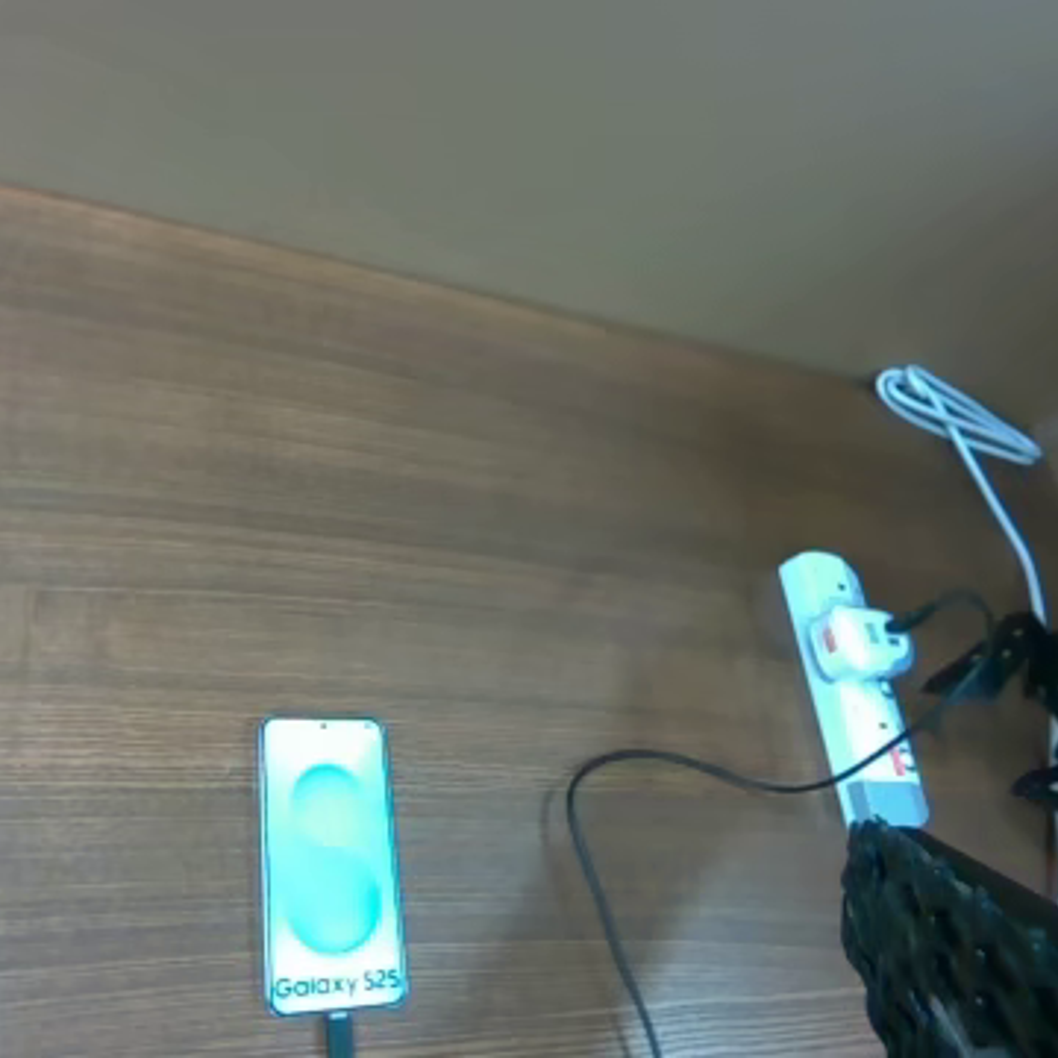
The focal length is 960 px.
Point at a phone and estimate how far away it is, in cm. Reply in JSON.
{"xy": [330, 841], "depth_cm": 49.3}
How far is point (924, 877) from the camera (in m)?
0.09
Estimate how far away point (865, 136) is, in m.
0.64
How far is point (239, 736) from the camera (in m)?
0.51
